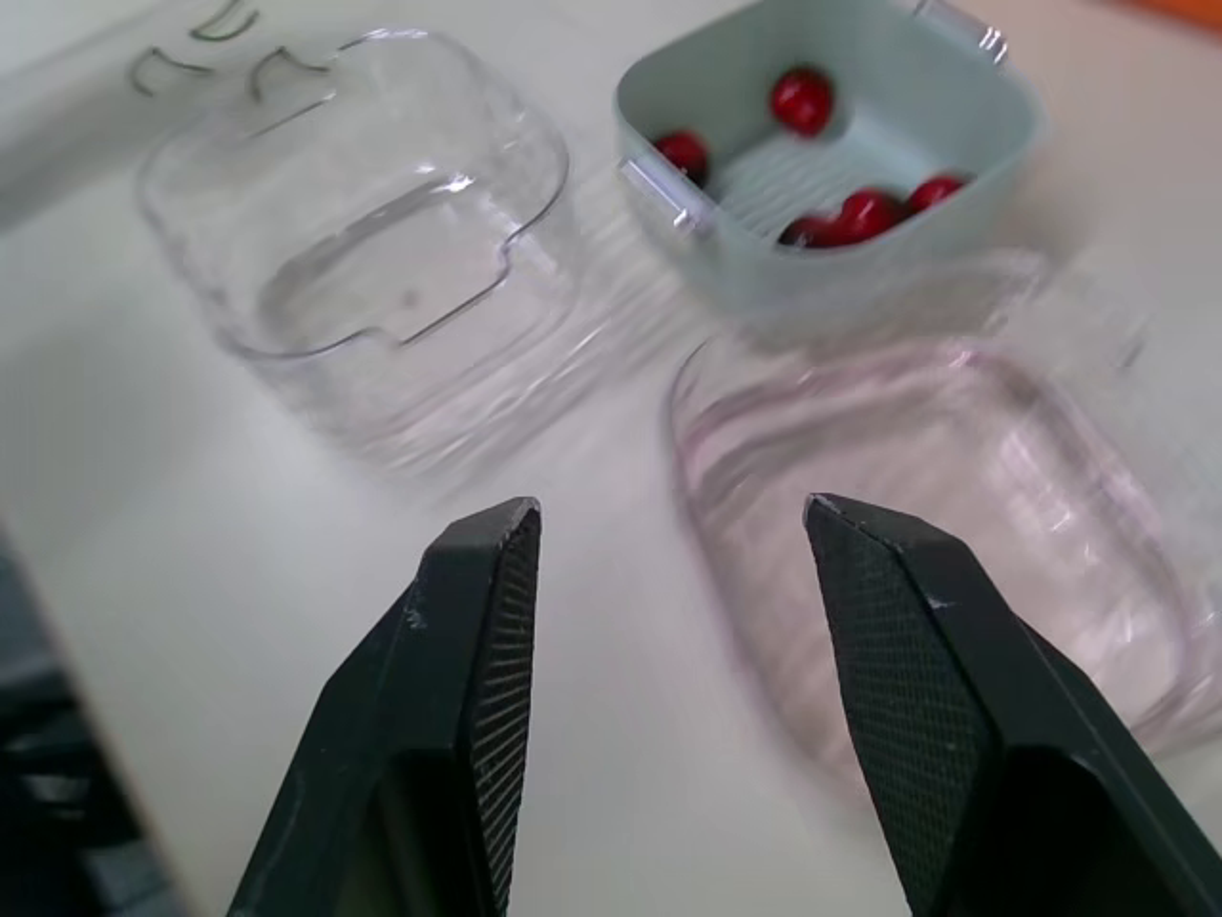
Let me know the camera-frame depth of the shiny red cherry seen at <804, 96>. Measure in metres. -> 0.369
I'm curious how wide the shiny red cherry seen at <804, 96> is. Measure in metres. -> 0.033
